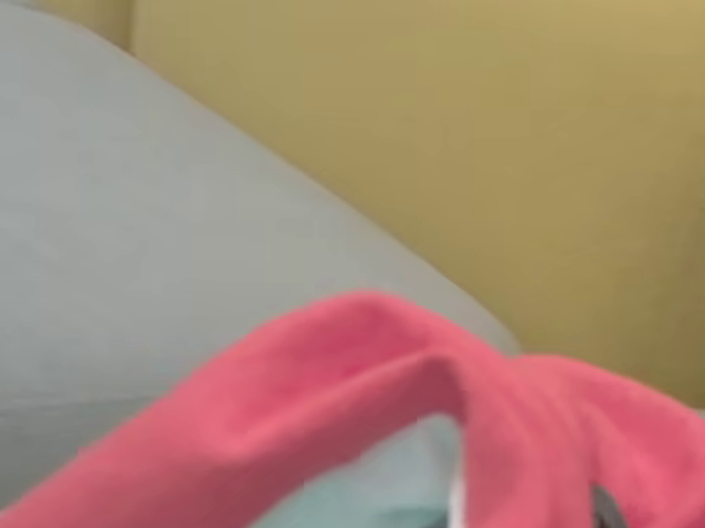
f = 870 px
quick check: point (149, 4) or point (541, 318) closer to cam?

point (541, 318)

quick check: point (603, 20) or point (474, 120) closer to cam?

point (603, 20)

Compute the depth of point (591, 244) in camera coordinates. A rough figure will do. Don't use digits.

seventy-two centimetres

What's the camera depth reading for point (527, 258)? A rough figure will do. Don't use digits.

seventy-seven centimetres

